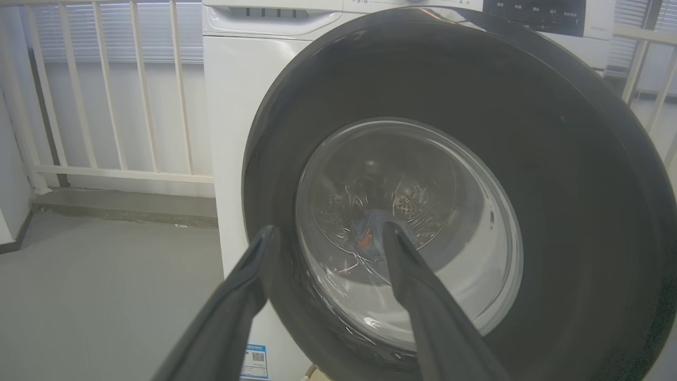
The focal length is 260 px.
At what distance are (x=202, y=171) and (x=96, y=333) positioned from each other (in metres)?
0.649

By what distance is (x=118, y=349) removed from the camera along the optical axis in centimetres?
62.4

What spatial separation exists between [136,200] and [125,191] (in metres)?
0.126

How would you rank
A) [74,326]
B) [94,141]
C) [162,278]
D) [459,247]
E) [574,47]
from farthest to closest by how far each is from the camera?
[94,141] → [162,278] → [74,326] → [459,247] → [574,47]

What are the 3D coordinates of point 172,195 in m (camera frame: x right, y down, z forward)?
(-0.825, 0.049, 1.279)

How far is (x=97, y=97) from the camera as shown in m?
1.040

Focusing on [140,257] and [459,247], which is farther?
[140,257]

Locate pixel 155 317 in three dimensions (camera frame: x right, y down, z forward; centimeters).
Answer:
(-52.5, 38.1, 72.8)

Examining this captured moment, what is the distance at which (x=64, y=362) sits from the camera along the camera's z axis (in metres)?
0.572

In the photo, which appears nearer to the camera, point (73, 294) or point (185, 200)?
point (73, 294)

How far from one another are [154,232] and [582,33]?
1.442 metres

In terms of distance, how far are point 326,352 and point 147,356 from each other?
21.41 inches

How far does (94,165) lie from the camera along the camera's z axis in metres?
1.152

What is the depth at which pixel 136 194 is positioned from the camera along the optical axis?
1271mm

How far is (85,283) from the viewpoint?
826 millimetres

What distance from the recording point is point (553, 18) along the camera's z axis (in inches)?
12.61

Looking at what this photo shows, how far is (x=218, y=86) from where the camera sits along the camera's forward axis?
1.186 ft
